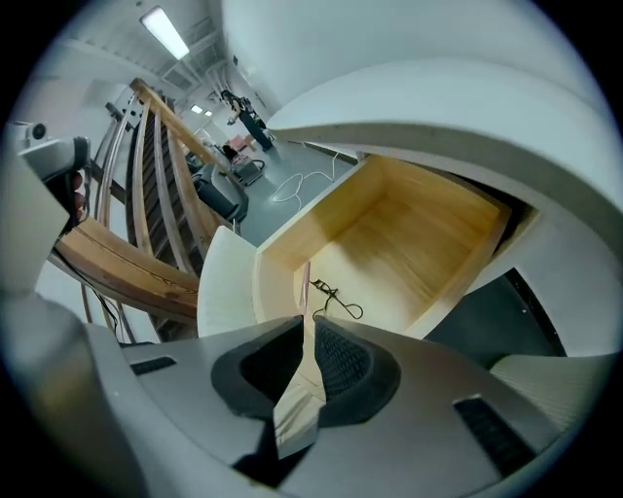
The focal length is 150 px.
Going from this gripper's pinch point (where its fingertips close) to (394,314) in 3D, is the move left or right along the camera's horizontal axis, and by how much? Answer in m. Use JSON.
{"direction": "right", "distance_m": 0.136}

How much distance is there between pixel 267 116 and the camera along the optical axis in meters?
2.30

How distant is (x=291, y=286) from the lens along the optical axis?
27.5cm

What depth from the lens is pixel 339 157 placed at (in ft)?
4.60

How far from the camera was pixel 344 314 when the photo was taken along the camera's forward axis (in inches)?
9.08

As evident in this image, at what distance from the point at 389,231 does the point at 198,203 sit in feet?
4.83

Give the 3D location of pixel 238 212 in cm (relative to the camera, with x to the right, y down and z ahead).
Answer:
(-84.5, -38.9, 157.8)

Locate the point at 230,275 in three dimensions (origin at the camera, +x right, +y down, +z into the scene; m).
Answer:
(-0.109, 0.040, 0.182)

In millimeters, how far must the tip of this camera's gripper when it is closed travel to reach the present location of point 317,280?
169

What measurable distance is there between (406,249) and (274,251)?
228 millimetres

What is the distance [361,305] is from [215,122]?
4766 mm

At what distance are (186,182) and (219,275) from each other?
5.027 ft

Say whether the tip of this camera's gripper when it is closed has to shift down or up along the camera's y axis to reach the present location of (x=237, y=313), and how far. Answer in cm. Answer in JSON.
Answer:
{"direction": "down", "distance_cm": 3.1}

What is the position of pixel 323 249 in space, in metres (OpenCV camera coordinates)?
(0.026, 0.007, 0.298)

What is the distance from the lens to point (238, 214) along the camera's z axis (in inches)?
62.60

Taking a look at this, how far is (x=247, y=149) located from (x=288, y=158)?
1844mm

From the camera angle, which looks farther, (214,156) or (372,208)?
(214,156)

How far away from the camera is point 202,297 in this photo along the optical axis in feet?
0.46

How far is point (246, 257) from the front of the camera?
0.707ft

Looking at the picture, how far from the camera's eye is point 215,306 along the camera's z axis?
143 mm

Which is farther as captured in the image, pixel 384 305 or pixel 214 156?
pixel 214 156

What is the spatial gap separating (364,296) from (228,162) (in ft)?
9.96

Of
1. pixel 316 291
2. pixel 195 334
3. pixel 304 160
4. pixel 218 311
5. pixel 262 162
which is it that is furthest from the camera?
pixel 262 162

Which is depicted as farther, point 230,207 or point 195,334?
point 230,207

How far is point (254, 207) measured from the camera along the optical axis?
1695mm

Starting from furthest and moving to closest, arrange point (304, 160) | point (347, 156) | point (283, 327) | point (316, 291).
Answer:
point (304, 160)
point (347, 156)
point (316, 291)
point (283, 327)

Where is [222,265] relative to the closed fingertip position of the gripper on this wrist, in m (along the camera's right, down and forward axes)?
(-0.112, -0.027, 0.073)
